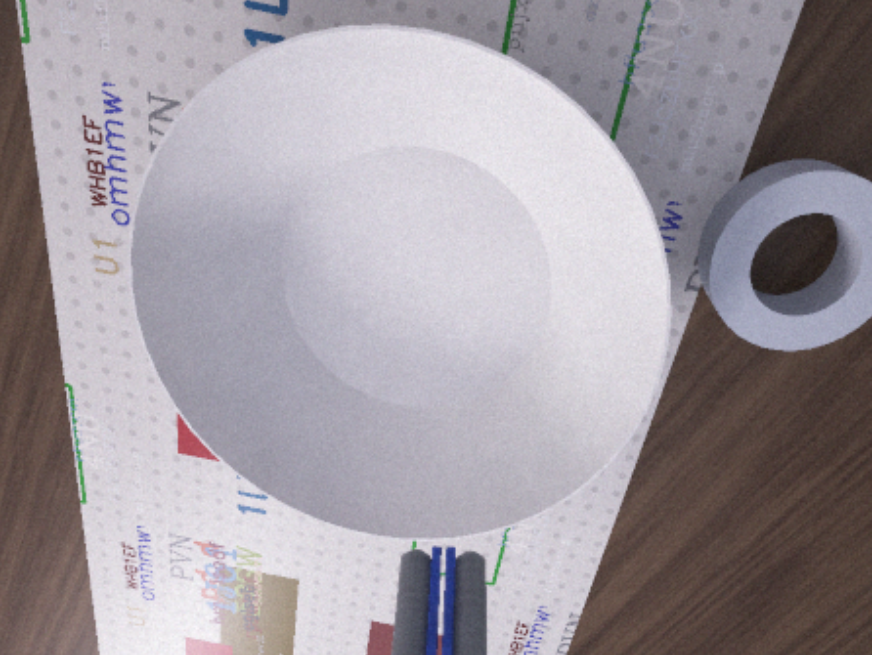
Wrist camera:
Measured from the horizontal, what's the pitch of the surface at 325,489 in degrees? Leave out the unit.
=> 58
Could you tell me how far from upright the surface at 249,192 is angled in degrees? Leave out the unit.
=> 49
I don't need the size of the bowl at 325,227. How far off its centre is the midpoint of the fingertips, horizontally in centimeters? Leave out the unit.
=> 2.7
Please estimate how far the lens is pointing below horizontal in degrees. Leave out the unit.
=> 66
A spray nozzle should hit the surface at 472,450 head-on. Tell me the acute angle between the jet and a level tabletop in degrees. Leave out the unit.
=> 48
